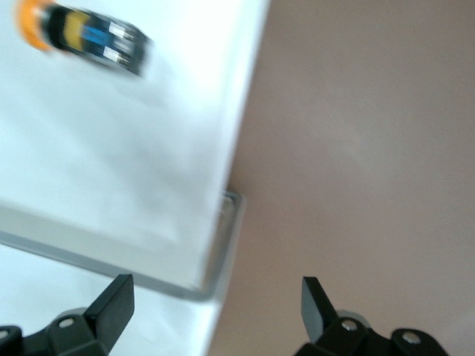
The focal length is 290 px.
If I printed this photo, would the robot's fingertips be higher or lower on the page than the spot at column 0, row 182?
lower
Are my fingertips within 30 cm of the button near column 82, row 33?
yes
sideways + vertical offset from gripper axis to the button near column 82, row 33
left 9.1 cm, up 15.1 cm
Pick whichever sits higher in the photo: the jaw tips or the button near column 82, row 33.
the button near column 82, row 33
